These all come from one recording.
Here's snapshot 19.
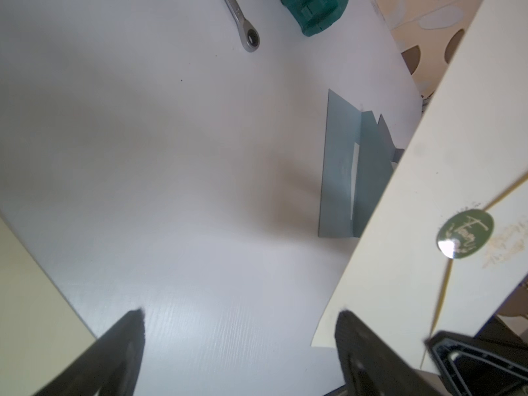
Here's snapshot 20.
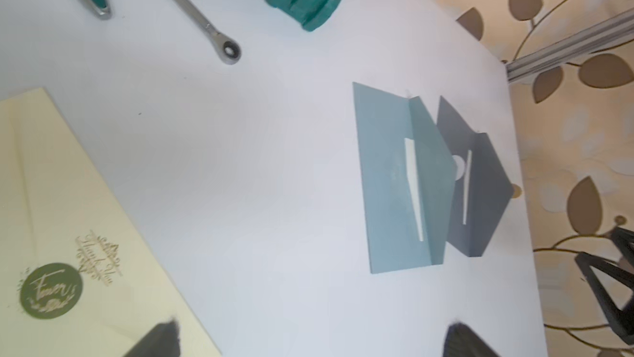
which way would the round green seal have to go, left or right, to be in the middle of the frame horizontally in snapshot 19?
left

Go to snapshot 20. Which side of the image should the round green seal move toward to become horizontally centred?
right

